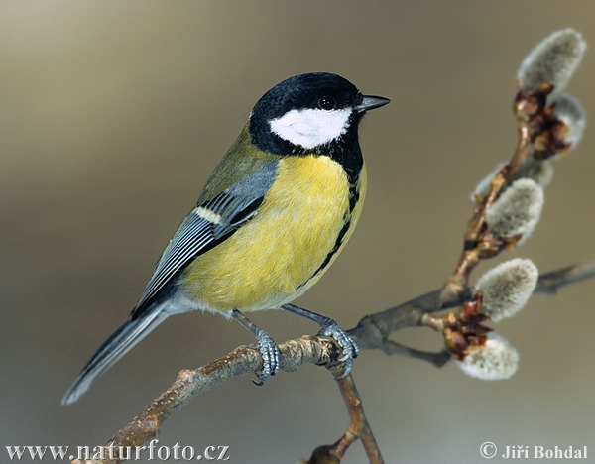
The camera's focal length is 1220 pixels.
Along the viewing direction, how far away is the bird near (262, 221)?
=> 35.9 centimeters
